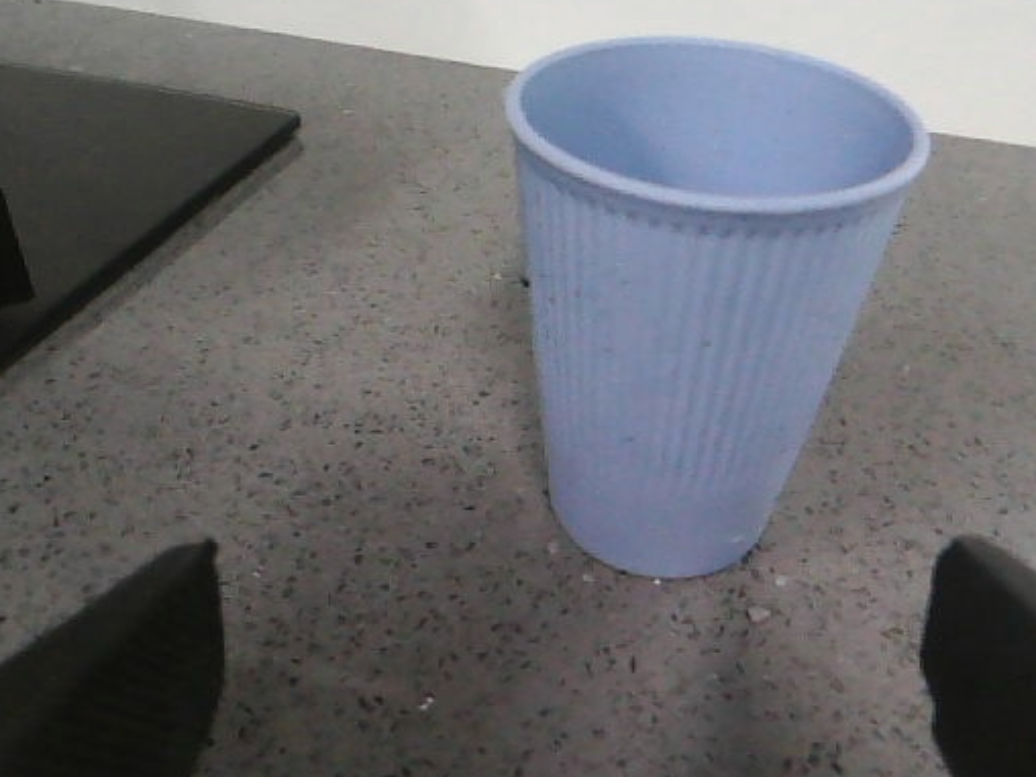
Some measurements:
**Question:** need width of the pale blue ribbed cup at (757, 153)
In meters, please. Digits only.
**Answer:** 0.067

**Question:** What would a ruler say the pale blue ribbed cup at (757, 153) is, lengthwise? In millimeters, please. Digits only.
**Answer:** 113

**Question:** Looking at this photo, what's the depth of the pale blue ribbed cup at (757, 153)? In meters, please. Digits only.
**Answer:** 0.224

